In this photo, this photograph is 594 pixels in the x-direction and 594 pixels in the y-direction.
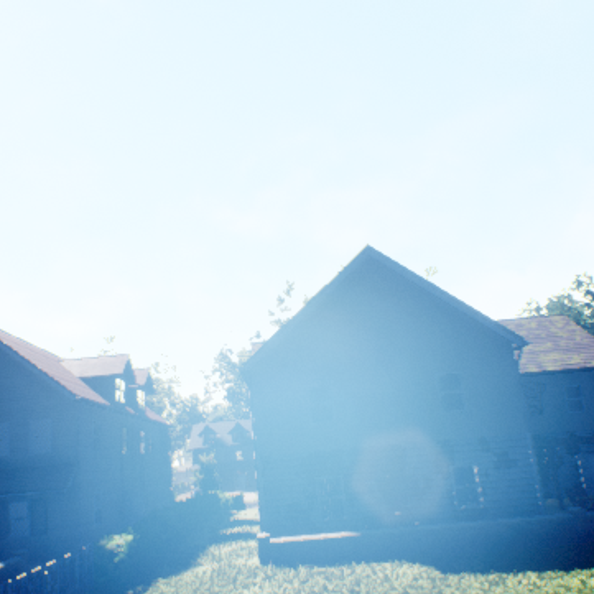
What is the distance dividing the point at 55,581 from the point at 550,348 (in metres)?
30.1

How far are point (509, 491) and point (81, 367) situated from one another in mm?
23792

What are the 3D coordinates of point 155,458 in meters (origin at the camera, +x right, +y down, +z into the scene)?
(-10.37, 12.00, 36.70)

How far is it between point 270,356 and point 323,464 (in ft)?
15.2

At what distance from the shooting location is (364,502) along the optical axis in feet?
62.4

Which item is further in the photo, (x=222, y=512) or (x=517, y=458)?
(x=222, y=512)

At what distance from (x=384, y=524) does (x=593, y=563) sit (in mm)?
6829

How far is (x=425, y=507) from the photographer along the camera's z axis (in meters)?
19.0

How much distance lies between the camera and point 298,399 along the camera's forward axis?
2014 centimetres

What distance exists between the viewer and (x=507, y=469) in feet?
64.2

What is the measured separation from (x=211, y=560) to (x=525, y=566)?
1022cm

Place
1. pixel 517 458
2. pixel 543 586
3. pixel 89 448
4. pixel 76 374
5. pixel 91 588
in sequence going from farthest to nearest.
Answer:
pixel 76 374, pixel 89 448, pixel 517 458, pixel 91 588, pixel 543 586

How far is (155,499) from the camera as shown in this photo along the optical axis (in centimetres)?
3533

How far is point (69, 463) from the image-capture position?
880 inches

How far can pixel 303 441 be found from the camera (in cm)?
1963

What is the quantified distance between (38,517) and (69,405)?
16.5ft

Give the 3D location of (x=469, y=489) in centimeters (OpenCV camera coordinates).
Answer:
(643, 738, 1960)

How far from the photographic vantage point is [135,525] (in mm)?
19206

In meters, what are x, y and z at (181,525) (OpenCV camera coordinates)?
(-5.70, 11.42, 24.55)

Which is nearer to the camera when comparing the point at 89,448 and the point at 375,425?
the point at 375,425

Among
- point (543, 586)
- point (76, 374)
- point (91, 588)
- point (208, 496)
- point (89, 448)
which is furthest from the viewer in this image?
point (208, 496)

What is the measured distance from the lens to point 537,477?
767 inches

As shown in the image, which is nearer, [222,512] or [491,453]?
[491,453]
